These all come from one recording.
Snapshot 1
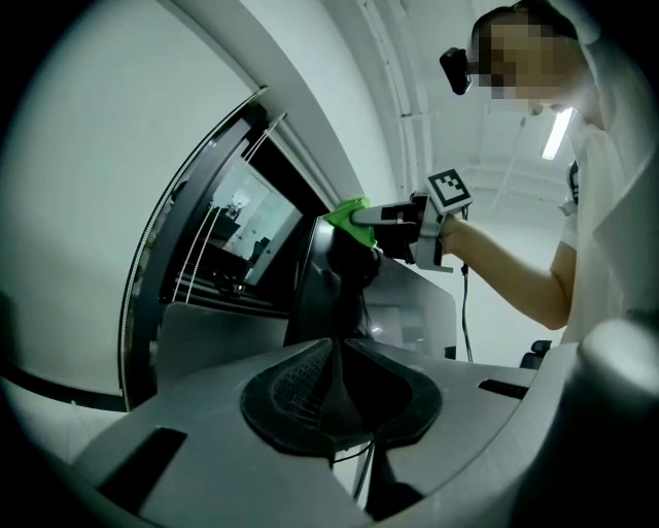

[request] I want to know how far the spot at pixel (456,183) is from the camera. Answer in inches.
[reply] 7.0 inches.
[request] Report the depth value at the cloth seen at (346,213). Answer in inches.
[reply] 10.4 inches.
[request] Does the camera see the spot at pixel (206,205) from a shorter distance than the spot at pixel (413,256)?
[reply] No.
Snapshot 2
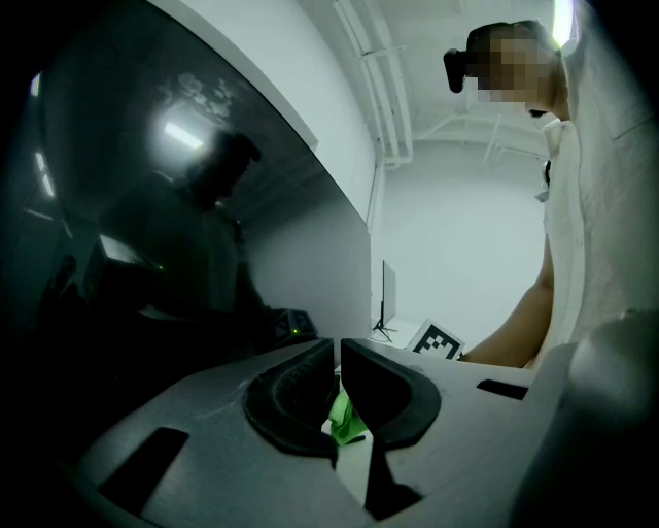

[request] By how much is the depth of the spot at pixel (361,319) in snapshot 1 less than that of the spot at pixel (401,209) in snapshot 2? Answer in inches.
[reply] 63.3 inches.
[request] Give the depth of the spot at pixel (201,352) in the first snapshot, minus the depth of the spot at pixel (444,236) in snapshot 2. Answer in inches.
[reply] -53.2 inches.
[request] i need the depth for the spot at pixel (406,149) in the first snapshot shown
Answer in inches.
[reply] 55.4 inches.
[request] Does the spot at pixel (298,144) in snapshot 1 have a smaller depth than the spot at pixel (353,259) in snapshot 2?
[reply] No.
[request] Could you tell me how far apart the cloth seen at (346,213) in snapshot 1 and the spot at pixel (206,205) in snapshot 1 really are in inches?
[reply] 20.7 inches.
